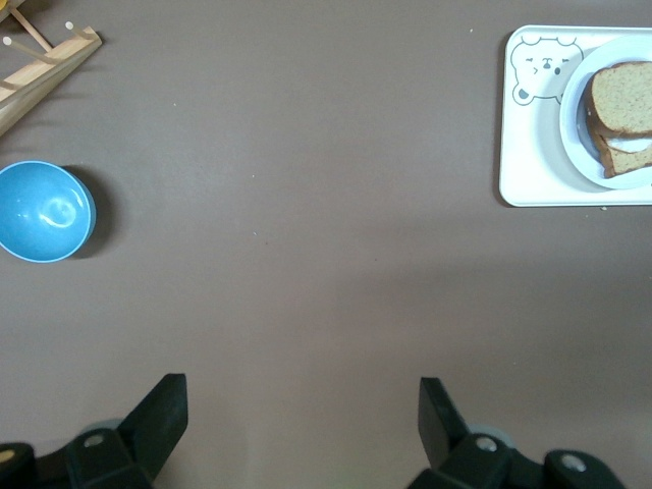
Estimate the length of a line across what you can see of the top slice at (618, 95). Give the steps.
Actual size ≈ 10.7 cm
Opposite edges: (618, 64), (618, 137)
Apparent size = 137 − 64 = 73 px
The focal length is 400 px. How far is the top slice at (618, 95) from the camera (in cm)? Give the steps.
Depth = focal length × actual size ÷ apparent size = 400 × 10.7 ÷ 73 = 58.6 cm
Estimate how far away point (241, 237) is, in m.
0.60
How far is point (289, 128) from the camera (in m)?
0.58
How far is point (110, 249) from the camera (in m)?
0.58
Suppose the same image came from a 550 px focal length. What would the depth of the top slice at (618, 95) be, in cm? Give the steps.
Depth = focal length × actual size ÷ apparent size = 550 × 10.7 ÷ 73 = 80.6 cm
